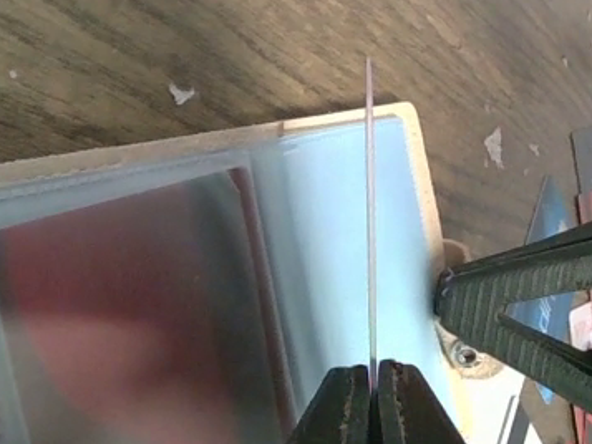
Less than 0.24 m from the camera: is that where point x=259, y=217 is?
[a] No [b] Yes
[b]

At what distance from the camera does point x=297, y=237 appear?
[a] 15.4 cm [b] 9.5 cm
[a]

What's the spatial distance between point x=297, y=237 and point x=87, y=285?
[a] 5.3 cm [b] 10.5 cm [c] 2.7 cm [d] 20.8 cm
[a]

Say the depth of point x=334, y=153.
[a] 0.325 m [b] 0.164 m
[b]

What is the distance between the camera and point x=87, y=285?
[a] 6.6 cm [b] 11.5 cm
[b]

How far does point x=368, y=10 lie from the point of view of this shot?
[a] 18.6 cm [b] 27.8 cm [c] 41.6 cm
[a]

